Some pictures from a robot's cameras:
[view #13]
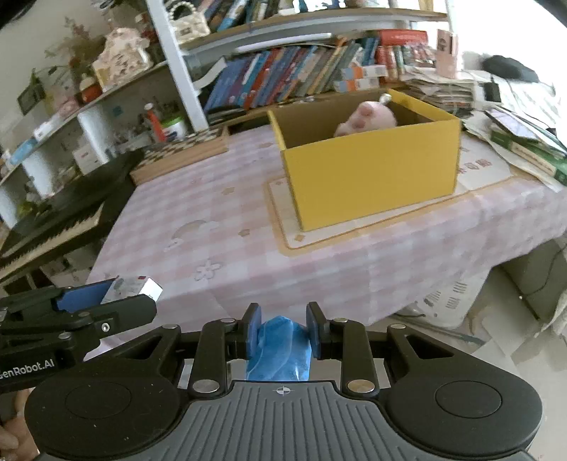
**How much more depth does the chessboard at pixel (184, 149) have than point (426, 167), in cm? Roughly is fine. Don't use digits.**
thirty-three centimetres

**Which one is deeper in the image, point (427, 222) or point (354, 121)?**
point (354, 121)

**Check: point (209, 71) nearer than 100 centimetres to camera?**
yes

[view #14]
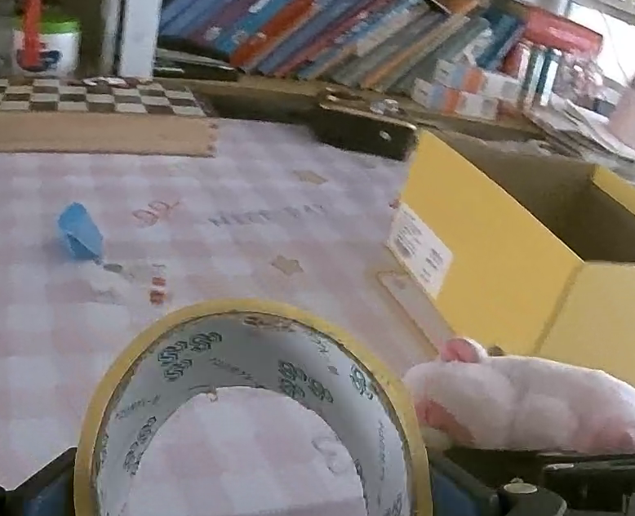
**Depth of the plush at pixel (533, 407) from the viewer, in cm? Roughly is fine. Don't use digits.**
nineteen centimetres

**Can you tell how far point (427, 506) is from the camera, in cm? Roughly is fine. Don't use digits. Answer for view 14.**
eleven centimetres

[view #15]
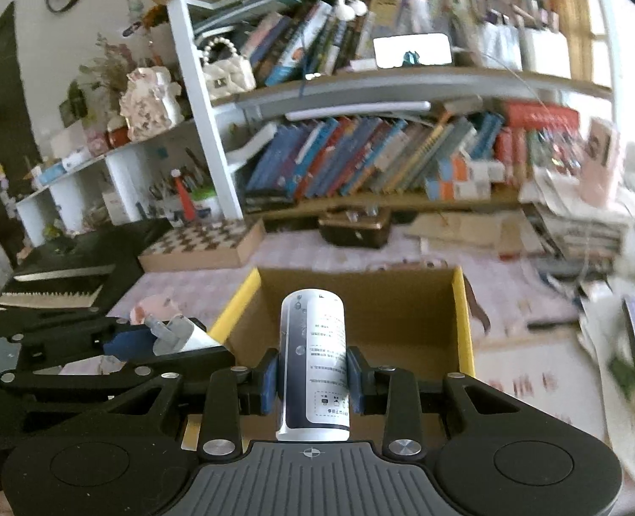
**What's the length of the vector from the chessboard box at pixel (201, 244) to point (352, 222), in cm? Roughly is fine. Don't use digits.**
thirty-two centimetres

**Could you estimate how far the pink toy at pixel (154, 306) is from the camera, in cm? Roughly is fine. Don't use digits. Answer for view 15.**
forty-three centimetres

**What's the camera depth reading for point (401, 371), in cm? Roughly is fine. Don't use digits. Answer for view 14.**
forty-one centimetres

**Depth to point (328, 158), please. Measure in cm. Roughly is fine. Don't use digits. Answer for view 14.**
seventy-four centimetres

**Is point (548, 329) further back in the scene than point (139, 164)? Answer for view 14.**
no

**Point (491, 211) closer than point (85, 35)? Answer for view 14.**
yes

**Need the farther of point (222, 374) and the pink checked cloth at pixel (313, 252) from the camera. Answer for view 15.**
the pink checked cloth at pixel (313, 252)

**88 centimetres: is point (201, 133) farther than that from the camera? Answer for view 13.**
no

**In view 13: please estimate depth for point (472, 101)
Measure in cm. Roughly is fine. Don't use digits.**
fifty-five centimetres

